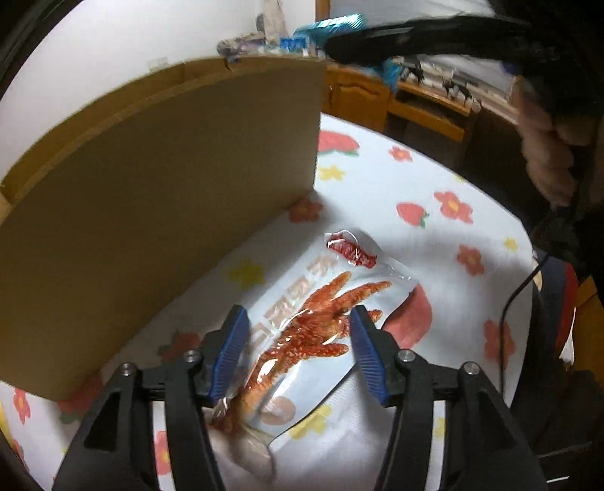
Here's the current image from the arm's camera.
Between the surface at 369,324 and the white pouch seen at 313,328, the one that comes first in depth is the surface at 369,324.
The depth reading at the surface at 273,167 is 161 mm.
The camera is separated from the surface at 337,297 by 149 mm.
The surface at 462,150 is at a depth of 934 mm.
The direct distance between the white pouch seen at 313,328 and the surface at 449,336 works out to 105 mm.
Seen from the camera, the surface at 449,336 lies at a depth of 139 mm.
